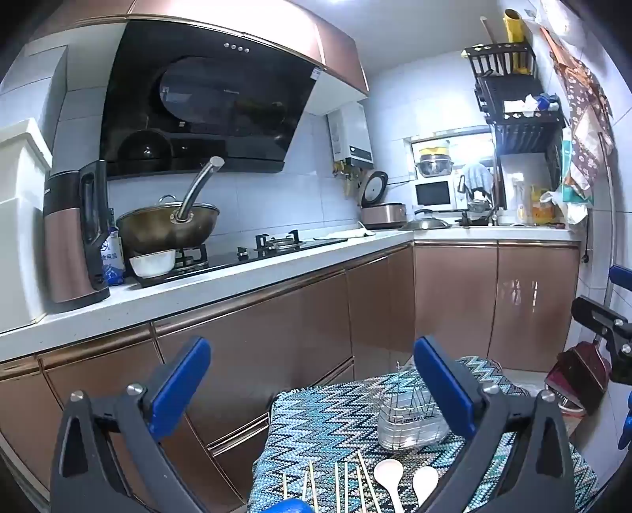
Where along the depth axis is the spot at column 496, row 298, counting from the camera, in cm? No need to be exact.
90 cm.
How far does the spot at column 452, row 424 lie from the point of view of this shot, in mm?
69 mm.
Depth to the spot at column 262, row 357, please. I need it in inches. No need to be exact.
21 in.
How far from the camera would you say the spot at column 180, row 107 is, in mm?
554 mm.
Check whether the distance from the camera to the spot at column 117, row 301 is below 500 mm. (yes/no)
Yes.
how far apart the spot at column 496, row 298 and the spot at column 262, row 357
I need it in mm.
1057 mm.
